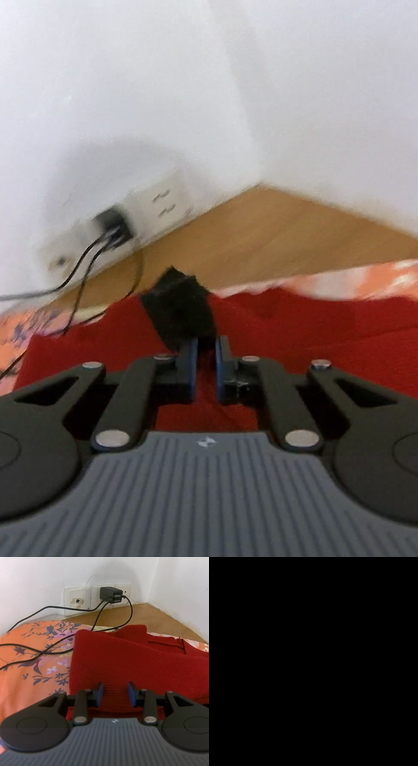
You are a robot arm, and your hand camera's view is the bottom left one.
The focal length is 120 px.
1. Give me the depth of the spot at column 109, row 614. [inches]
15.2 inches.
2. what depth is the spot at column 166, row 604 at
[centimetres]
45.9 centimetres.
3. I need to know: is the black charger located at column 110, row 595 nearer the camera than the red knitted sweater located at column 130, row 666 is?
No.
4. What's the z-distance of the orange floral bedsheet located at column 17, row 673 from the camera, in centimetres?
18.6 centimetres.
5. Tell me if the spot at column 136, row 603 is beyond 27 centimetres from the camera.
Yes.
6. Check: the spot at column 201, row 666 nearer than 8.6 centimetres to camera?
No.
